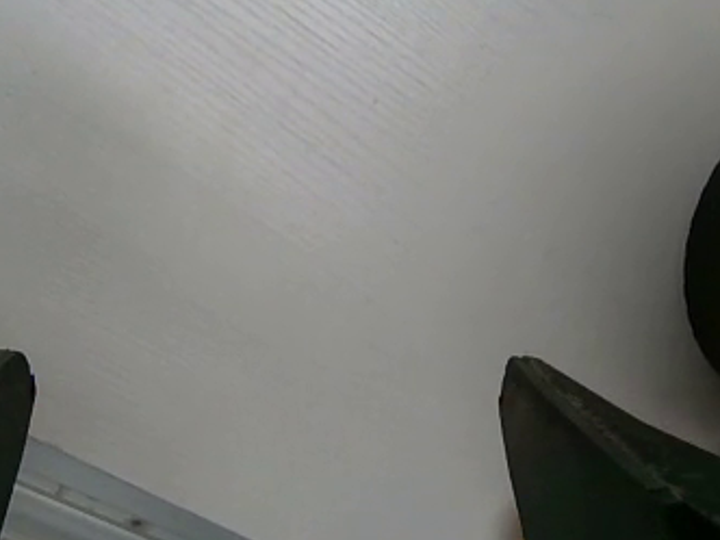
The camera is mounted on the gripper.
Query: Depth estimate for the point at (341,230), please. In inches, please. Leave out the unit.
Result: 15.6
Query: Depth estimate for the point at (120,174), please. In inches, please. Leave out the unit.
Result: 14.1
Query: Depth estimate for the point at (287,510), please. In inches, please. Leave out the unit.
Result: 16.5
